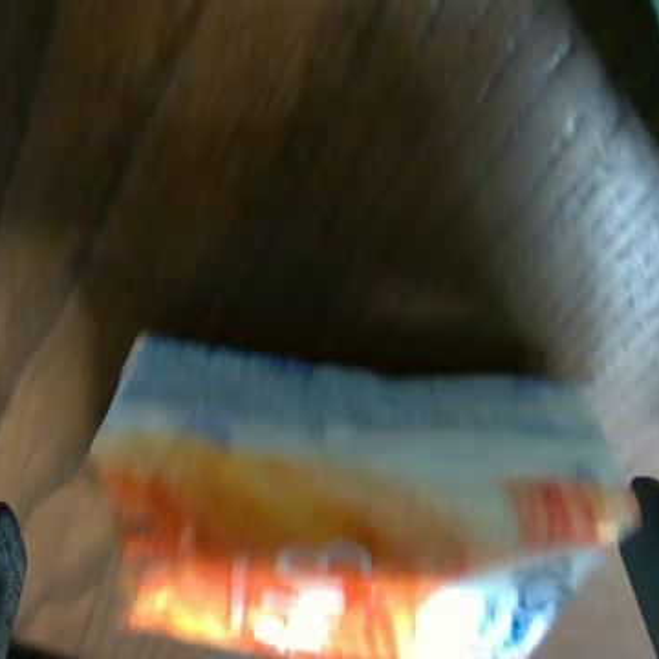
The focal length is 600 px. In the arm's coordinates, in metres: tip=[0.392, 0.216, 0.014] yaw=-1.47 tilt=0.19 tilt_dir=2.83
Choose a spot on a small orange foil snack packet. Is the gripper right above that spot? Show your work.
Small orange foil snack packet: pixel (332, 478)
Going straight down, the gripper lands at: (306, 545)
Gap right in the picture: about 0.004 m
Gap up in the picture: about 0.018 m
Picture right, in the arm's axes = (cos(yaw), sin(yaw)) = (cos(-1.47), sin(-1.47)) = (0.101, -0.995)
Picture up, in the arm's axes = (-sin(yaw), cos(yaw)) = (0.995, 0.101)
Move = gap right * picture right + gap up * picture up = 0.004 * (0.101, -0.995) + 0.018 * (0.995, 0.101) = (0.018, -0.002) m
Target = tip + move = (0.392, 0.216) + (0.018, -0.002) = (0.410, 0.214) m
Distance to move = sqrt(0.018^2 + (-0.002)^2) = 0.018 m
Lined up (within 0.02 m)? 0.018 < 0.02, so yes
